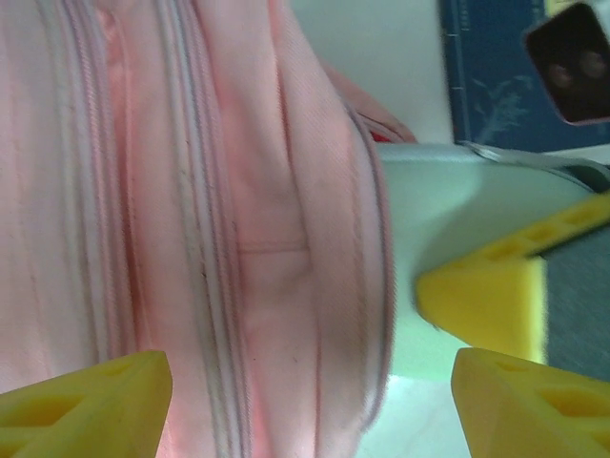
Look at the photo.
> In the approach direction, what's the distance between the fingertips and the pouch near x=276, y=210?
23 mm.
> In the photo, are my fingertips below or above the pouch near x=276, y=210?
Below.
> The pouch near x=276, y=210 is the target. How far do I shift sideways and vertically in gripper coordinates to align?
9 mm left, 33 mm up.
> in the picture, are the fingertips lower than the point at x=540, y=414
No.
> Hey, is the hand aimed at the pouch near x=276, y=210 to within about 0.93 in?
No.
